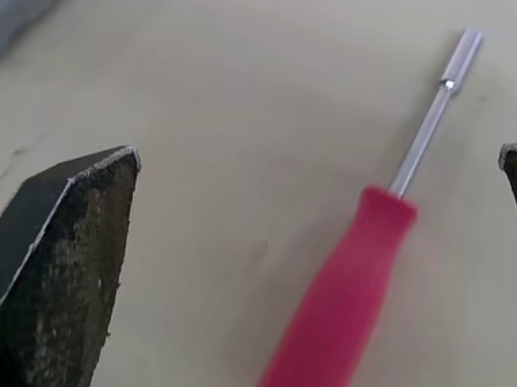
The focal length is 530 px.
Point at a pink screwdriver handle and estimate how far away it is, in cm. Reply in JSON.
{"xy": [378, 226], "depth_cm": 16.1}
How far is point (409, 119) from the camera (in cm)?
19.0
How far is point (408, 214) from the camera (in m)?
0.161
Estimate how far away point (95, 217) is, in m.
0.078
